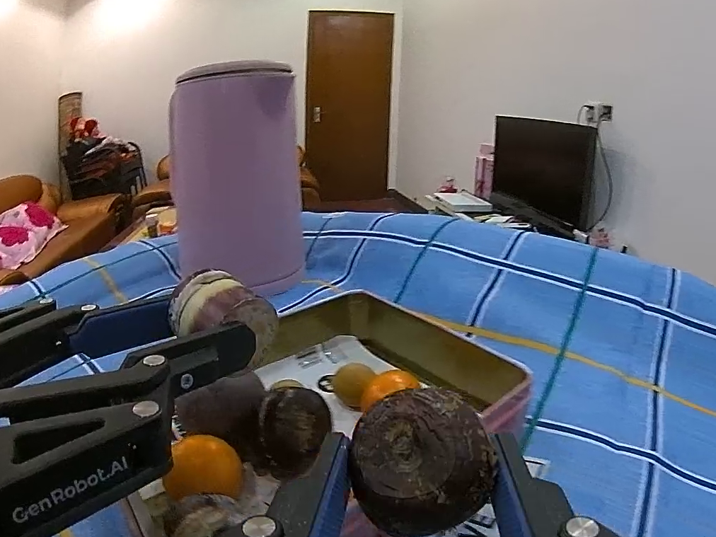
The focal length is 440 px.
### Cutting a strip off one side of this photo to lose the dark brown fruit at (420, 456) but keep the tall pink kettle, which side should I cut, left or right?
right

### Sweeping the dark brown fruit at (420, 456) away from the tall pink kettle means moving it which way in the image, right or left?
right

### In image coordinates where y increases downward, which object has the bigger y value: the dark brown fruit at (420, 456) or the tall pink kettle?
the dark brown fruit

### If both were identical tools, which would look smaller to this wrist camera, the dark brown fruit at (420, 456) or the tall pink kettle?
the tall pink kettle

